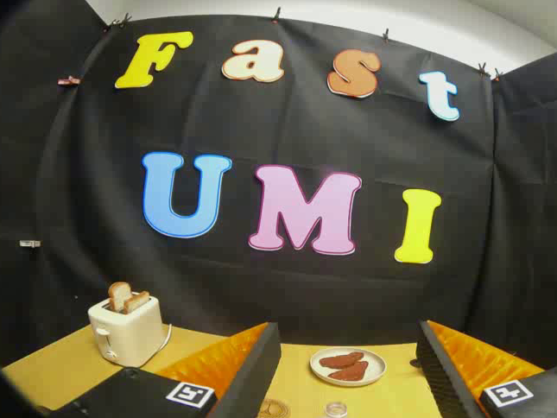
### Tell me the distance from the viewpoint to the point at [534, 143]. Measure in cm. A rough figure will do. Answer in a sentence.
The point at [534, 143] lies at roughly 73 cm from the camera.

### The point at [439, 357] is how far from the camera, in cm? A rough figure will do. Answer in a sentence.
The camera's distance to the point at [439, 357] comes out to 9 cm.

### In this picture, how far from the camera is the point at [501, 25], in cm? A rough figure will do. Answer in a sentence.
Seen from the camera, the point at [501, 25] lies at a depth of 104 cm.

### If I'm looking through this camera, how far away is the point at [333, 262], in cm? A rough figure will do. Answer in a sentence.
The distance between the lens and the point at [333, 262] is 88 cm.

